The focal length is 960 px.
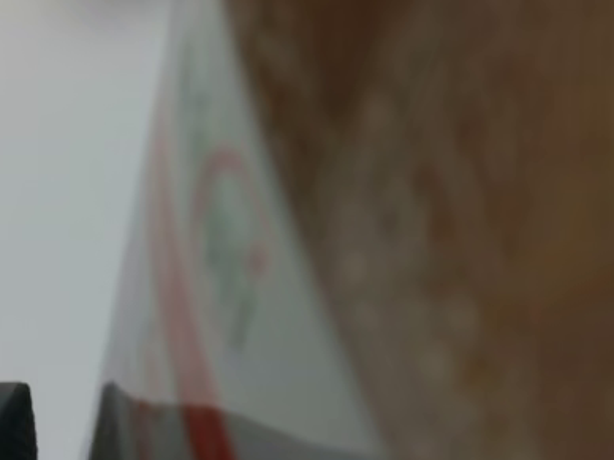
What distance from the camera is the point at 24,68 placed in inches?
6.69

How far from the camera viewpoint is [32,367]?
0.22 meters

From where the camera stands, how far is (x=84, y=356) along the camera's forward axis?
0.770ft

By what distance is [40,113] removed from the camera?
178 mm

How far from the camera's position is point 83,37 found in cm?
17.4
